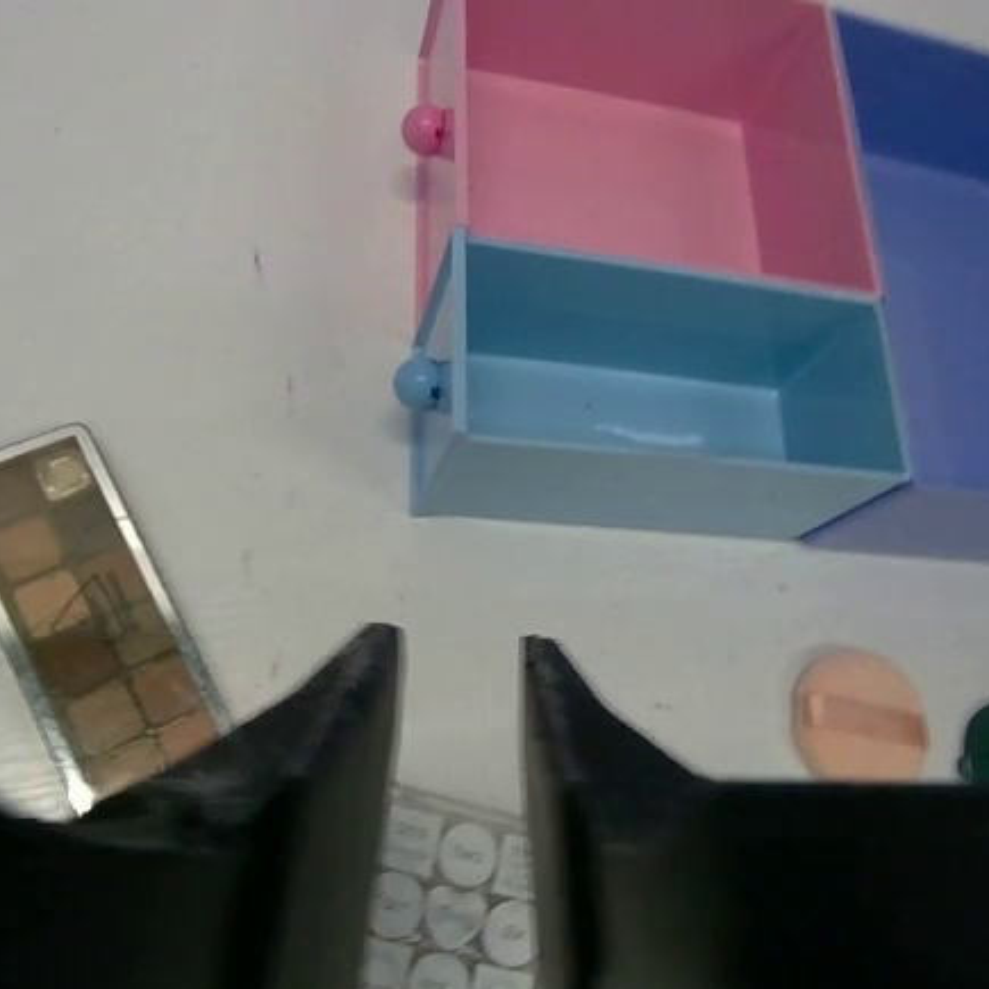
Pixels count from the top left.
In the photo, is the bronze palette near (119,692) further right or further left than the little grey grid palette near (453,937)? left
With respect to the bronze palette near (119,692), does the little grey grid palette near (453,937) appear down or up in the frame? down
